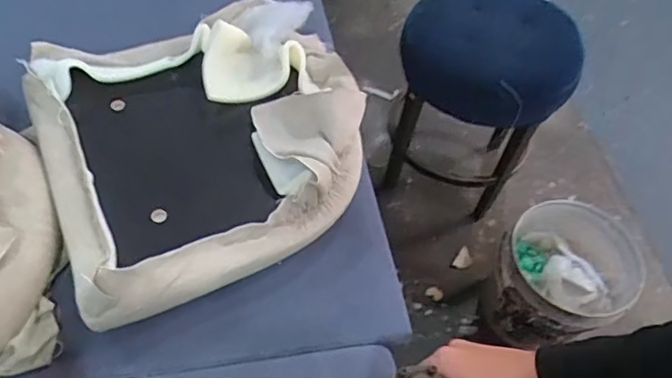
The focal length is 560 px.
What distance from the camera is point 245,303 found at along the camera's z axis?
74.7 centimetres

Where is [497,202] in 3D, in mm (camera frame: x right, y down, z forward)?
(491, 40, 1743)

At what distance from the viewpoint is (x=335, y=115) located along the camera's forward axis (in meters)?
0.835

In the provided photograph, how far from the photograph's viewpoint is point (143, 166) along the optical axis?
0.816 m

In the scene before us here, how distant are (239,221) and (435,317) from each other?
0.950 m

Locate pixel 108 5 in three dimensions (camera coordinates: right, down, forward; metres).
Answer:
(-0.582, -0.468, 1.401)

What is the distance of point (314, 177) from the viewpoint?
29.94 inches

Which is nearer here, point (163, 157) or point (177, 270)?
point (177, 270)

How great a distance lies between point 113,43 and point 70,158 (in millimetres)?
797

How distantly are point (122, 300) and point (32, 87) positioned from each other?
1.341 feet

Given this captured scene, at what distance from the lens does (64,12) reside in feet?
4.573

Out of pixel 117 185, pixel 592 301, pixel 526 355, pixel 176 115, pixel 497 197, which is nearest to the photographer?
pixel 526 355

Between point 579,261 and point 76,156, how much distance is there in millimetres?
1171

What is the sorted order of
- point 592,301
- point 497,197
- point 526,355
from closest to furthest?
1. point 526,355
2. point 592,301
3. point 497,197

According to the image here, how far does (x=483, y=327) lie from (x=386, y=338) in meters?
0.806

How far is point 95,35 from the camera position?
1457 millimetres

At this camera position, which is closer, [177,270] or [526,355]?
[526,355]

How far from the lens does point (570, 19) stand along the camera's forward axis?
5.051 feet

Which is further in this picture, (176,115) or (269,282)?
(176,115)

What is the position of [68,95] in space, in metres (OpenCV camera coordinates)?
(-0.416, -0.145, 0.855)

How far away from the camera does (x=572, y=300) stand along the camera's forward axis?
1.322 meters

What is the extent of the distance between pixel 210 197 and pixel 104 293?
0.658ft

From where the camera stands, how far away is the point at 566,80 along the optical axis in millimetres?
1654
